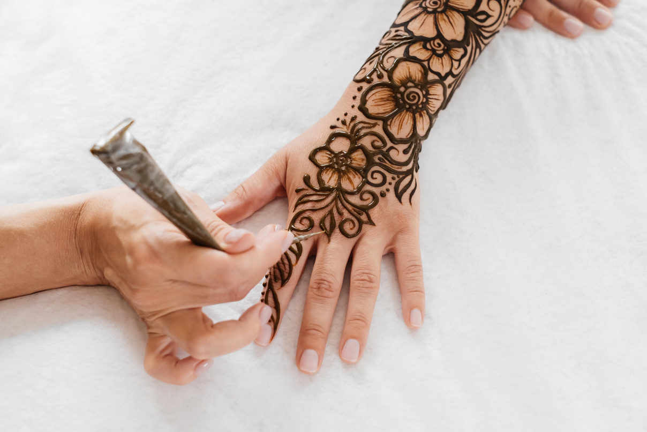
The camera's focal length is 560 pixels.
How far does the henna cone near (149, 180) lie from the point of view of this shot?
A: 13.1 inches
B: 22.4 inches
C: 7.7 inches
A
